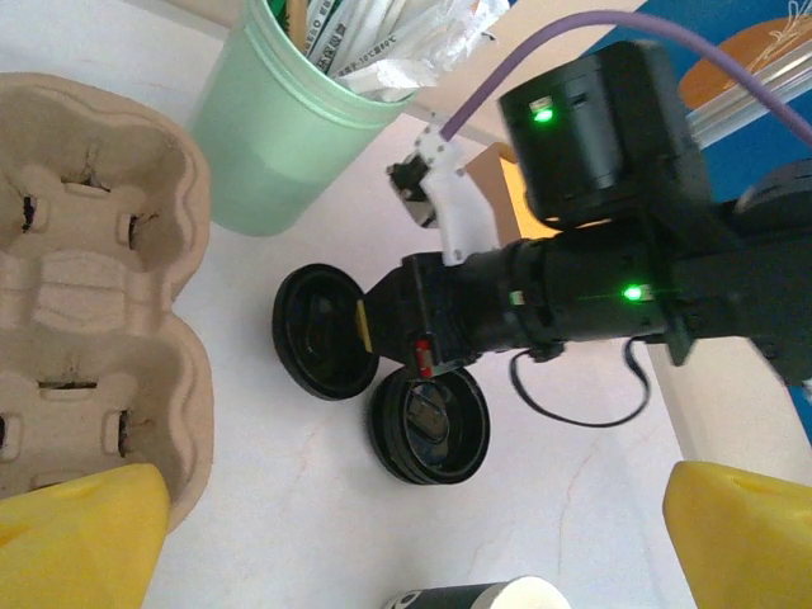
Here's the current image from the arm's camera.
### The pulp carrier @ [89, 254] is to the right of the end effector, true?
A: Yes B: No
B: No

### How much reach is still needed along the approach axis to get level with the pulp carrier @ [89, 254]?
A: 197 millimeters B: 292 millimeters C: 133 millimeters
C: 133 millimeters

